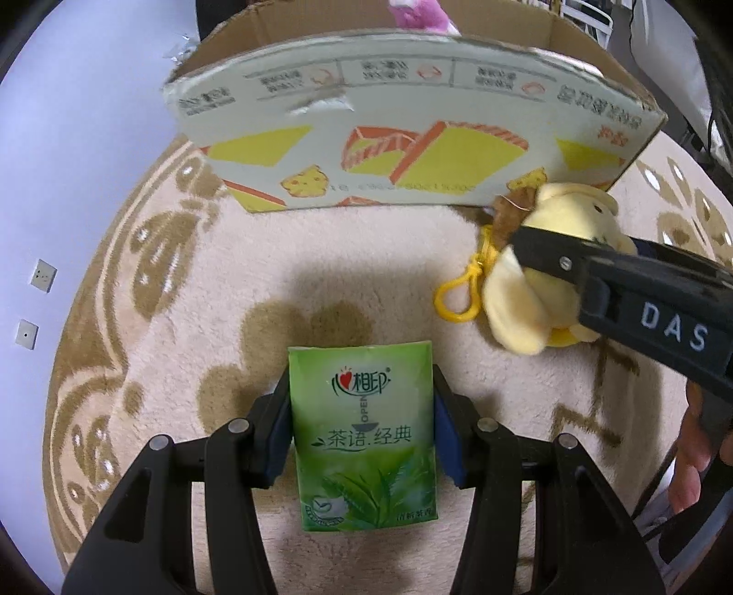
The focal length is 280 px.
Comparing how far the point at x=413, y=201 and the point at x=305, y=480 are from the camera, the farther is the point at x=413, y=201.
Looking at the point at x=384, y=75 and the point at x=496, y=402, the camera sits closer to the point at x=384, y=75.
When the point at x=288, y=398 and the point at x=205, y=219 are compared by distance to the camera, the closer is the point at x=288, y=398.
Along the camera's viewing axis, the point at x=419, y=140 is 0.11 m out.
